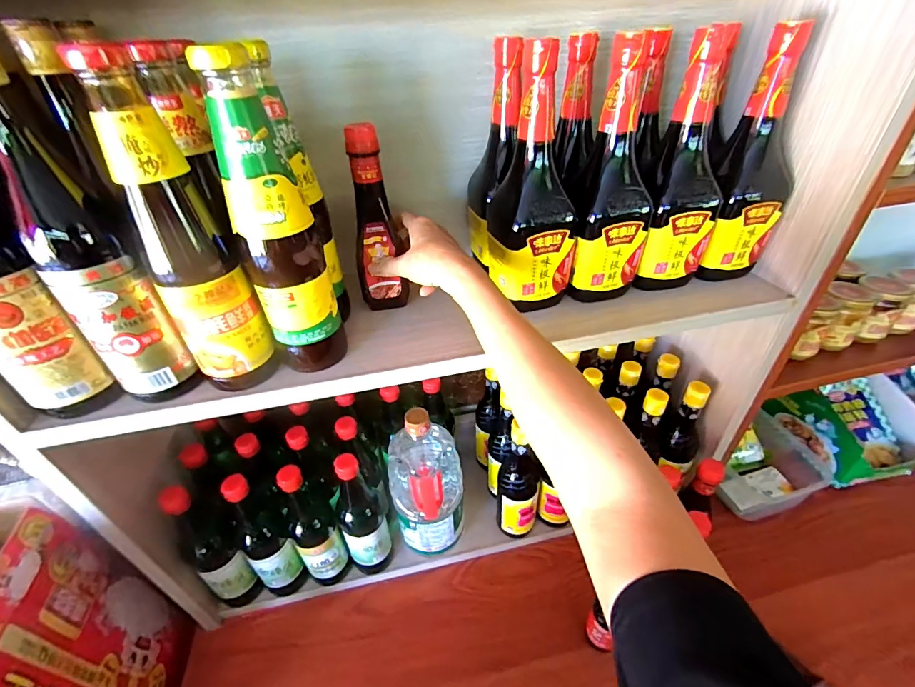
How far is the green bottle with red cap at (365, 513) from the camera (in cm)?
62.2
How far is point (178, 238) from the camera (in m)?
0.304
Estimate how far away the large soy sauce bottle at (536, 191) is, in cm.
43.6
